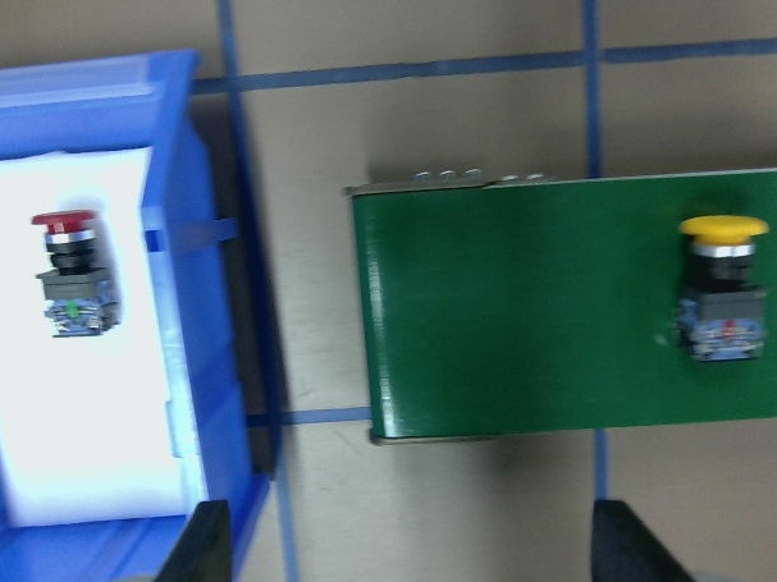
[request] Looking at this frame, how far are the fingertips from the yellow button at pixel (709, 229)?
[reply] 25.3 cm
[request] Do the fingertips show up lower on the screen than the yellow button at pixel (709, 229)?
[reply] yes
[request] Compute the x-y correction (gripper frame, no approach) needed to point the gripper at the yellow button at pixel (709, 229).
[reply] 16.9 cm to the right, then 7.6 cm up
